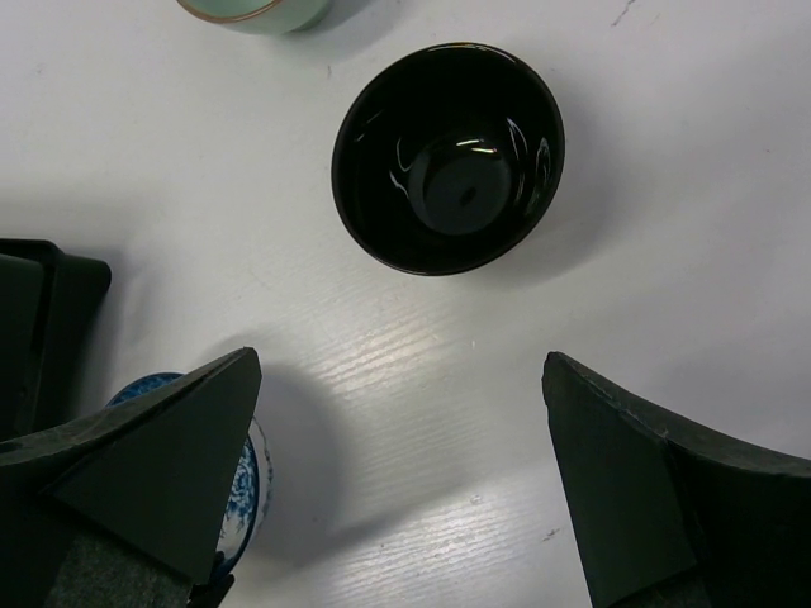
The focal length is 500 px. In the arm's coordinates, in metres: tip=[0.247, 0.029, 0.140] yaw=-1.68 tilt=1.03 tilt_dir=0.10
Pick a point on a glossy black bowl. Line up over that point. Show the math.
Glossy black bowl: pixel (449, 155)
Spot straight below the gripper: (488, 362)
Error right in the image ≈ -0.016 m
Error up in the image ≈ 0.114 m
Image right, in the arm's axes = (cos(yaw), sin(yaw)) = (cos(-1.68), sin(-1.68)) = (-0.109, -0.994)
Image up, in the arm's axes = (-sin(yaw), cos(yaw)) = (0.994, -0.109)
Move = error right * image right + error up * image up = -0.016 * (-0.109, -0.994) + 0.114 * (0.994, -0.109) = (0.115, 0.003) m
New position = tip + move = (0.247, 0.029) + (0.115, 0.003) = (0.362, 0.032) m
Distance to move = sqrt(0.115^2 + 0.003^2) = 0.115 m
Lined up before moving (within 0.02 m)? 0.115 >= 0.02, so no
